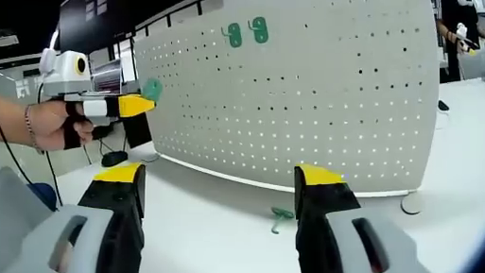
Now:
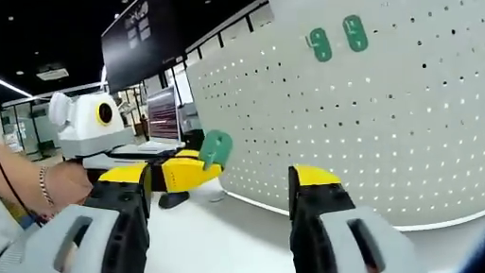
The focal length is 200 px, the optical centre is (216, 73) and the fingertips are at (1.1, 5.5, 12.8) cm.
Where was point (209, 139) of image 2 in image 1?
[148, 84]
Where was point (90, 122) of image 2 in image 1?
[71, 70]
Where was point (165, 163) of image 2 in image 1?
[121, 97]
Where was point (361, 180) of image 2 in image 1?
[288, 157]
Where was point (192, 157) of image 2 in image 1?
[137, 96]
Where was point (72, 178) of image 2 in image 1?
[53, 111]
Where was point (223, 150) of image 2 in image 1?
[156, 91]
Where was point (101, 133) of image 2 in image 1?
[77, 79]
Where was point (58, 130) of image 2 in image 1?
[41, 77]
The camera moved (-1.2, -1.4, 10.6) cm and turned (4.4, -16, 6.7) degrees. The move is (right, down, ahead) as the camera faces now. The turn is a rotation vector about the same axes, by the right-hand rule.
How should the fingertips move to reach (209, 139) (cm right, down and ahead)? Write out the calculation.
Match in image 1: (148, 84)
Lens distortion: small
Without the rotation = (148, 84) rotated by (-4.4, 16, -6.7) degrees = (208, 103)
Parallax in y = 103 - 139 = -36 px
Pixels from centre = 103 - 73 = 30 px
Depth = (focal length · move down - pixels from centre · move ahead) / parallax = (200 · (-1.4) - 30 · 10.6) / (-36) = (-280 - 318) / (-36) = -598 / (-36) = 16.6 cm
Right of the camera ≈ -0.6 cm
Down from the camera ≈ 5.7 cm
Offset = (right, down, depth) - fingertips = (-0.6, 5.7, 16.6) - (1.1, 5.5, 12.8) = (-1.7, 0.2, 3.8) cm
Between the fingers? no
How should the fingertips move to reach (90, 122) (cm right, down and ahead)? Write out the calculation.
Match in image 1: (71, 70)
Lens distortion: too large to triangulate
Depth by eye ≈ 17.0 cm
Right of the camera ≈ -12.8 cm
Down from the camera ≈ 5.0 cm
Offset = (right, down, depth) - fingertips = (-12.8, 5.0, 17.0) - (1.1, 5.5, 12.8) = (-13.9, -0.5, 4.2) cm
Between the fingers? no
